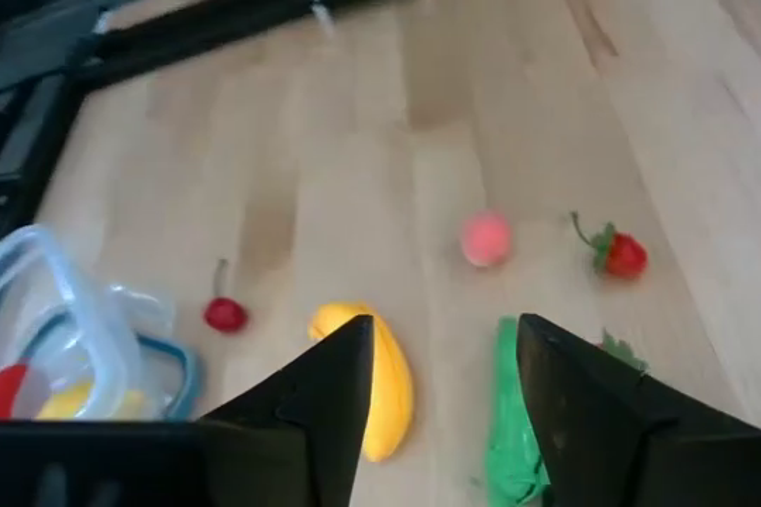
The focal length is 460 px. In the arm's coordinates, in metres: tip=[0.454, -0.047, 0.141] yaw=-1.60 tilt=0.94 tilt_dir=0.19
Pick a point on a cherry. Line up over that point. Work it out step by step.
Cherry: pixel (224, 316)
Going straight down, the gripper lands at: (509, 435)
Offset right in the image ≈ -0.176 m
Offset up in the image ≈ 0.086 m
Image right, in the arm's axes = (cos(yaw), sin(yaw)) = (cos(-1.60), sin(-1.60)) = (-0.029, -1.000)
Image up, in the arm's axes = (-sin(yaw), cos(yaw)) = (1.000, -0.029)
Move = offset right × image right + offset up × image up = -0.176 × (-0.029, -1.000) + 0.086 × (1.000, -0.029) = (0.091, 0.174) m
New position = tip + move = (0.454, -0.047) + (0.091, 0.174) = (0.545, 0.127) m
Length of the move = √(0.091² + 0.174²) = 0.196 m
Already lined up (within 0.02 m)? 0.196 ≥ 0.02, so no
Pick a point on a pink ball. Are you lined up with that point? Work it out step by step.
Pink ball: pixel (485, 241)
Going straight down, the gripper lands at: (509, 435)
Offset right in the image ≈ -0.001 m
Offset up in the image ≈ 0.108 m
Image right, in the arm's axes = (cos(yaw), sin(yaw)) = (cos(-1.60), sin(-1.60)) = (-0.029, -1.000)
Image up, in the arm's axes = (-sin(yaw), cos(yaw)) = (1.000, -0.029)
Move = offset right × image right + offset up × image up = -0.001 × (-0.029, -1.000) + 0.108 × (1.000, -0.029) = (0.108, -0.002) m
New position = tip + move = (0.454, -0.047) + (0.108, -0.002) = (0.562, -0.049) m
Length of the move = √(0.108² + (-0.002)²) = 0.108 m
Lined up (within 0.02 m)? 0.108 ≥ 0.02, so no
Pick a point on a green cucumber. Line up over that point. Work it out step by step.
Green cucumber: pixel (510, 421)
Going straight down, the gripper lands at: (509, 435)
Offset right in the image ≈ 0.002 m
Offset up in the image ≈ 0.006 m
Image right, in the arm's axes = (cos(yaw), sin(yaw)) = (cos(-1.60), sin(-1.60)) = (-0.029, -1.000)
Image up, in the arm's axes = (-sin(yaw), cos(yaw)) = (1.000, -0.029)
Move = offset right × image right + offset up × image up = 0.002 × (-0.029, -1.000) + 0.006 × (1.000, -0.029) = (0.006, -0.002) m
New position = tip + move = (0.454, -0.047) + (0.006, -0.002) = (0.460, -0.049) m
Length of the move = √(0.006² + (-0.002)²) = 0.006 m
Already lined up (within 0.02 m)? 0.006 < 0.02, so yes
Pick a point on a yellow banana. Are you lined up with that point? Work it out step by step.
Yellow banana: pixel (385, 395)
Going straight down, the gripper lands at: (509, 435)
Offset right in the image ≈ -0.060 m
Offset up in the image ≈ 0.023 m
Image right, in the arm's axes = (cos(yaw), sin(yaw)) = (cos(-1.60), sin(-1.60)) = (-0.029, -1.000)
Image up, in the arm's axes = (-sin(yaw), cos(yaw)) = (1.000, -0.029)
Move = offset right × image right + offset up × image up = -0.060 × (-0.029, -1.000) + 0.023 × (1.000, -0.029) = (0.025, 0.059) m
New position = tip + move = (0.454, -0.047) + (0.025, 0.059) = (0.479, 0.012) m
Length of the move = √(0.025² + 0.059²) = 0.064 m
Lined up (within 0.02 m)? 0.064 ≥ 0.02, so no
